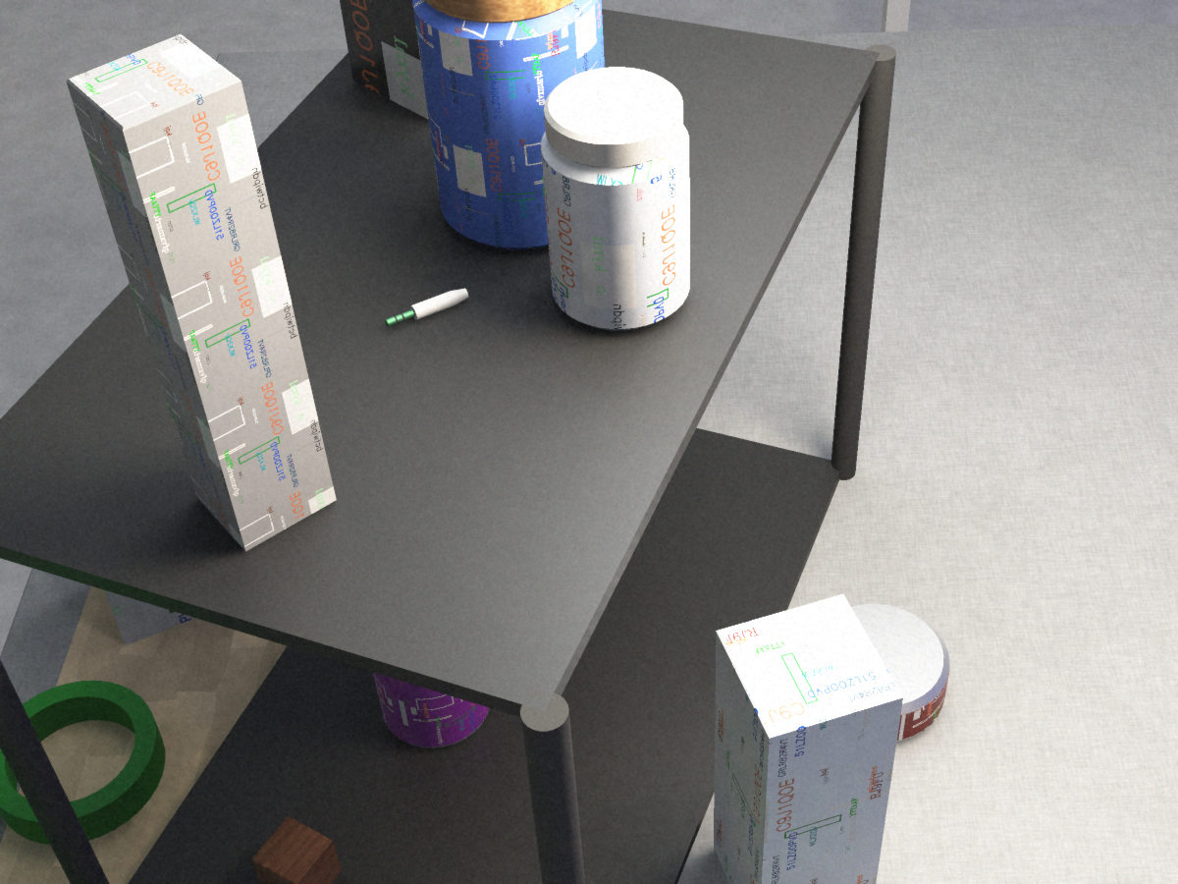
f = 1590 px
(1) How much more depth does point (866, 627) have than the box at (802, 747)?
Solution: ~23.0 centimeters
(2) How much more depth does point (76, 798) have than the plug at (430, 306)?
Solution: ~21.5 centimeters
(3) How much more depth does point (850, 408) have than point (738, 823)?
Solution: ~23.2 centimeters
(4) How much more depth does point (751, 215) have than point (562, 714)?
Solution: ~21.0 centimeters
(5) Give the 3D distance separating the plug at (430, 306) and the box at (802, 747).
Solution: ~26.6 centimeters
